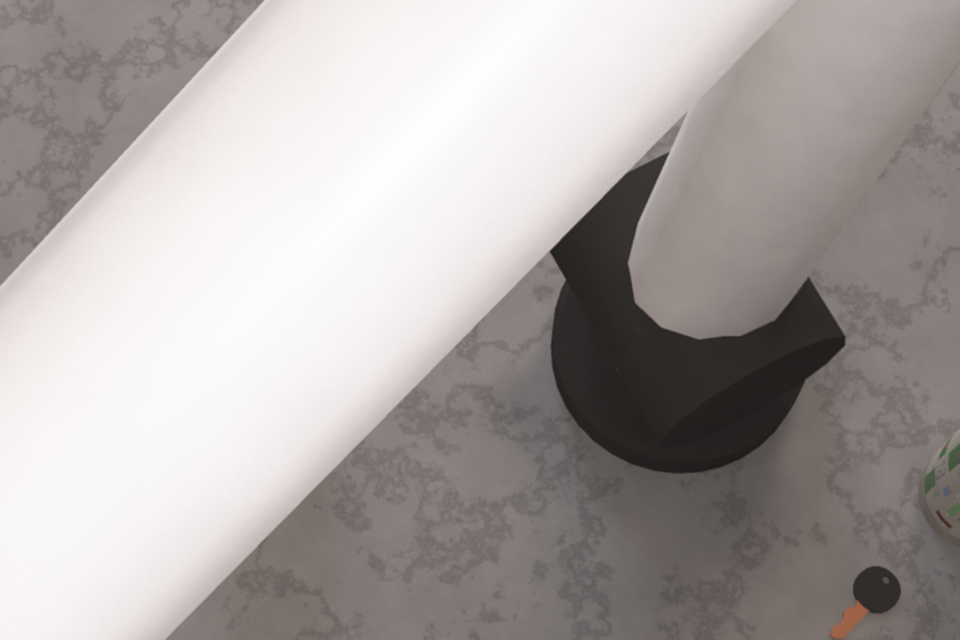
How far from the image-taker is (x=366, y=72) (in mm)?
342

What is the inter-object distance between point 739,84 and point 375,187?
33.1 centimetres

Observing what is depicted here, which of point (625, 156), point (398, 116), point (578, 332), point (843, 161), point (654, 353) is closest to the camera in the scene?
point (398, 116)

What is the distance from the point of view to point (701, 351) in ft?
2.71

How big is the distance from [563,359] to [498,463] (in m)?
0.07

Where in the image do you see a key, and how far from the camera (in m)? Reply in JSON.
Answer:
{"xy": [869, 598], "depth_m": 0.929}

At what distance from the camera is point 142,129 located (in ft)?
3.33

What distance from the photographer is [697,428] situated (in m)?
0.88

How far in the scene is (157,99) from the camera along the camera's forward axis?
1.02m

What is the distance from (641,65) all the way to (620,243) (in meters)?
0.50

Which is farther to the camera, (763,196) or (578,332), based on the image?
(578,332)

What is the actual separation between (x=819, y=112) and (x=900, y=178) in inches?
15.52

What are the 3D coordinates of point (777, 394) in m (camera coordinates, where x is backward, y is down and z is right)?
(-0.904, 0.037, 0.148)

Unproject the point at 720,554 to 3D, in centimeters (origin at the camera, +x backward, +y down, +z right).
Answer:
(-94.0, 12.1, 12.4)

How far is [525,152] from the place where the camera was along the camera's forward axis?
346 mm

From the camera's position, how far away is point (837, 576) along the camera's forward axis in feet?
3.07

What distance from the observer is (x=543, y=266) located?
988mm

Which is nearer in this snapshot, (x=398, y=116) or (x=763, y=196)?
(x=398, y=116)
